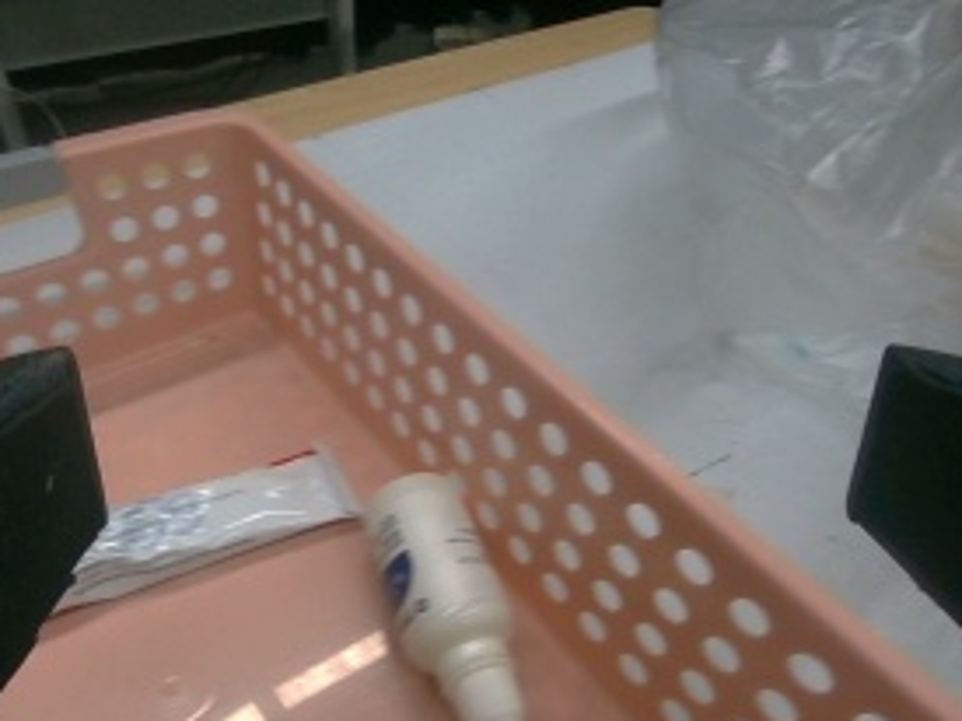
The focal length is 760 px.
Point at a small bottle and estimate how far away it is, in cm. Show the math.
Pixel: (446, 586)
Edges: (397, 634), (510, 610)
Span in pixels = sqrt((510 - 397)^2 + (634 - 610)^2) = 116 px
Real span ≈ 3.1 cm
Distance from the camera = focal length * real span / span in pixels = 760 * 3.1 / 116 = 20.3 cm
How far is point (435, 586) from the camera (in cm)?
20.2
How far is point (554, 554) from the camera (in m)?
0.208
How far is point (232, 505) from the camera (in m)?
0.240
